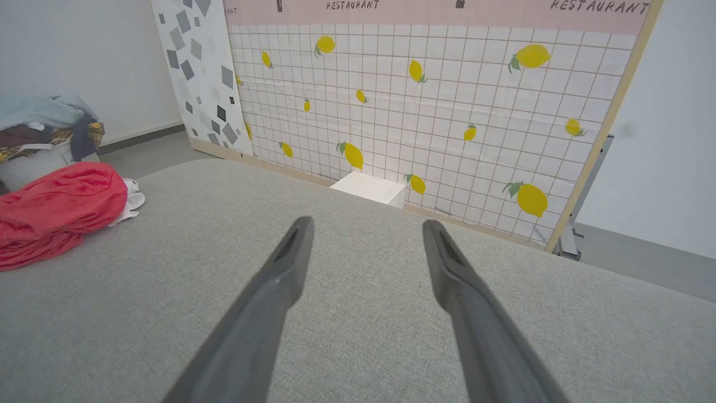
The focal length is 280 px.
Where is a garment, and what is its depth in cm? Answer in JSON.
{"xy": [135, 196], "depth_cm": 42.5}
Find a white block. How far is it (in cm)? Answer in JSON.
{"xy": [376, 189], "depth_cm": 94.3}
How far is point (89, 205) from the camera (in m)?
0.347
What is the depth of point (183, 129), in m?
1.928
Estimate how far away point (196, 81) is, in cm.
130.3
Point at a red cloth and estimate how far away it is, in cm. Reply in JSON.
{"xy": [65, 205], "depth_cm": 33.6}
